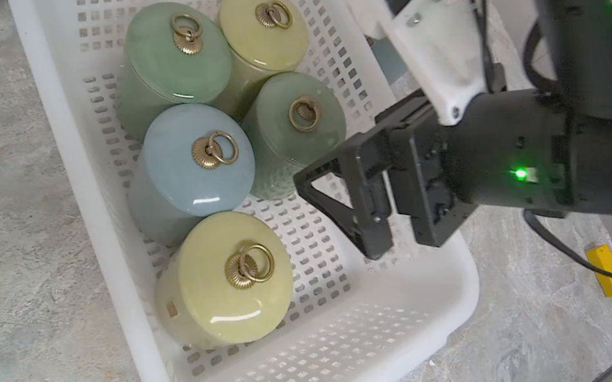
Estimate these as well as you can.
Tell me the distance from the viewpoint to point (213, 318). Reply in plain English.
The camera is separated from point (213, 318) by 26.5 centimeters.
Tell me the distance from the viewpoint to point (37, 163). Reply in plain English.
The camera is separated from point (37, 163) by 31.9 centimeters.
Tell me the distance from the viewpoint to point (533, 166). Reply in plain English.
The camera is separated from point (533, 166) by 20.4 centimeters.
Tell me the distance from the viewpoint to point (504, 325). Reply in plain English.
The camera is separated from point (504, 325) by 50.2 centimeters.
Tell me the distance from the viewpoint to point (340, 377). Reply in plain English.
The camera is separated from point (340, 377) by 29.0 centimeters.
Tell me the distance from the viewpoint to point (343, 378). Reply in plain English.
The camera is separated from point (343, 378) by 29.0 centimeters.
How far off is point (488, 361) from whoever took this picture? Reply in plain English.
The estimated depth of point (488, 361) from the camera is 47.5 centimeters.
